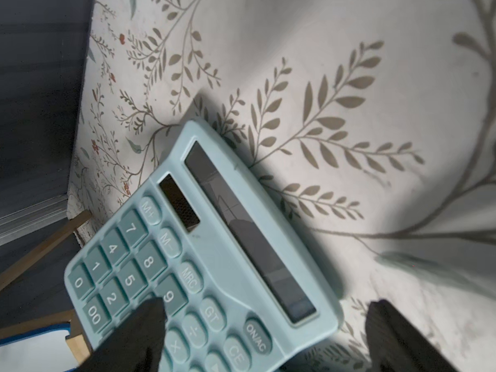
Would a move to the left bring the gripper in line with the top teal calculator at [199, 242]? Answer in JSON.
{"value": true}
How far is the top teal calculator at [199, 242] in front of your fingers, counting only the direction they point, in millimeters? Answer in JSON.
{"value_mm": 53}
